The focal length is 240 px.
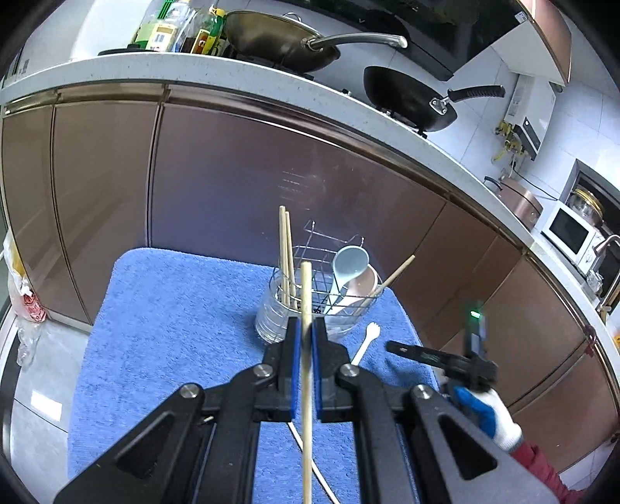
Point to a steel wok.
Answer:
(282,39)

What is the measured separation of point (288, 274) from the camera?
0.28 m

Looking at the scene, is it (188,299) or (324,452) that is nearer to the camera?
(324,452)

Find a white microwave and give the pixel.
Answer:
[567,232]

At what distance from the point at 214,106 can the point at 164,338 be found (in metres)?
0.33

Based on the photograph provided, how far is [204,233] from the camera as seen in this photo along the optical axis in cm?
39.4

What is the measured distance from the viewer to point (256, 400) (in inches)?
2.80

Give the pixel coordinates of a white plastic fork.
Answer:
(366,341)

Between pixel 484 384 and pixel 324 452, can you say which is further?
pixel 324 452

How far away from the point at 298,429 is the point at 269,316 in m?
0.15

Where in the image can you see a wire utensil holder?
(321, 287)

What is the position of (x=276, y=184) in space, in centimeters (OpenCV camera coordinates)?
(-4.9, -12.1, 36.3)

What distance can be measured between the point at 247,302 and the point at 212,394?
305mm

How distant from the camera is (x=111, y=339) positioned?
0.22 metres

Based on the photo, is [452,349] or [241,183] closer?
[241,183]

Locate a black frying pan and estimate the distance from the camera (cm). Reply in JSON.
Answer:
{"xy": [407, 97], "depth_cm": 46.6}

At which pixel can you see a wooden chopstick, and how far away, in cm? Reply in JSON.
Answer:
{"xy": [305, 302], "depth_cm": 12.8}

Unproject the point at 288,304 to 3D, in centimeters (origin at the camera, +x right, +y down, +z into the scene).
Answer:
(-2.2, 5.2, 28.4)

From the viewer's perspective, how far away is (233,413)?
62 millimetres

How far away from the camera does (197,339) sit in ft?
0.94

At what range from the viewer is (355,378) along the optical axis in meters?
0.08

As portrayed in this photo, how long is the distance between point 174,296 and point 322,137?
0.33 meters

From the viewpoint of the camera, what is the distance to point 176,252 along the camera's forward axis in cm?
39.2
